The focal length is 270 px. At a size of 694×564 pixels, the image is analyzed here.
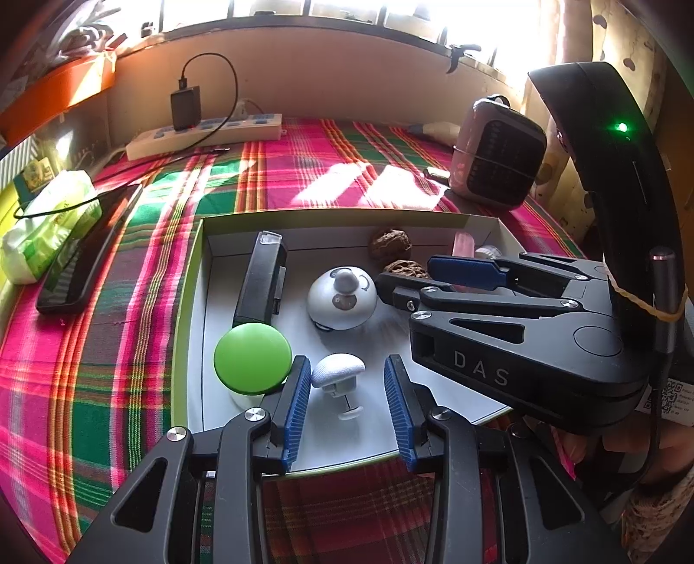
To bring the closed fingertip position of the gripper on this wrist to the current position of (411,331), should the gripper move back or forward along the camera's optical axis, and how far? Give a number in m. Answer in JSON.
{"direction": "back", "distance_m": 0.039}

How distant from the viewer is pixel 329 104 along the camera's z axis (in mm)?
417

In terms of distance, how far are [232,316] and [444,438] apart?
4.99 inches

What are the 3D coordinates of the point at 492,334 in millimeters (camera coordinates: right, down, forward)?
(47, 13, 76)

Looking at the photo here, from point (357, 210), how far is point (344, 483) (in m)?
0.16

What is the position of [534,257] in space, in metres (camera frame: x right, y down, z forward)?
(0.118, -0.023, 0.137)

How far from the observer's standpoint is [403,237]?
173mm

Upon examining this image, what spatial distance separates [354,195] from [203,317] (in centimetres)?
18.2

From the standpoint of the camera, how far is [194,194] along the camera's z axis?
0.22 m

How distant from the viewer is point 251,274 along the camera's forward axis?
0.438ft

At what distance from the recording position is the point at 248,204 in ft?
0.71

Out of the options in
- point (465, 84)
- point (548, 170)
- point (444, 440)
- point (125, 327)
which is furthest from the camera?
point (465, 84)

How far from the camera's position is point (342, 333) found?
15.1cm

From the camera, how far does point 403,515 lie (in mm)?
94

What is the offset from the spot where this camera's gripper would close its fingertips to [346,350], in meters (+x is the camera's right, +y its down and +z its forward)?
(0.000, -0.004, 0.014)

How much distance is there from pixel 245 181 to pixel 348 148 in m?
0.17

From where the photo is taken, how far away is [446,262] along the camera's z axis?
167 millimetres

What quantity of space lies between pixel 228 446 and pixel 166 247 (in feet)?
0.57

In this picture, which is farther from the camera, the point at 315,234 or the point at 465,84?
the point at 465,84

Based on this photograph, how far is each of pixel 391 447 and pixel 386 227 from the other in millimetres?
145

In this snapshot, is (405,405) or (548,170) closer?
(405,405)

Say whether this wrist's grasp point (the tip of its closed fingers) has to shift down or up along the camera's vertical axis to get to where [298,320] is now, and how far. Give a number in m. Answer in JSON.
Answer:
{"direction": "up", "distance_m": 0.020}

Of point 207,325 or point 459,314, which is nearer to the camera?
point 459,314

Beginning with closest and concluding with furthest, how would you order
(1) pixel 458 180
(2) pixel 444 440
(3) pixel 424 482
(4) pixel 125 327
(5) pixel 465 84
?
(2) pixel 444 440
(3) pixel 424 482
(4) pixel 125 327
(1) pixel 458 180
(5) pixel 465 84

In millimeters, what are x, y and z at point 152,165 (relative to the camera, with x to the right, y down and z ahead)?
(-264, -175, 260)

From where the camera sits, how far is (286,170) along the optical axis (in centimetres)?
26.8

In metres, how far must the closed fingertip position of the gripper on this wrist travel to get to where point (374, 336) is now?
0.03
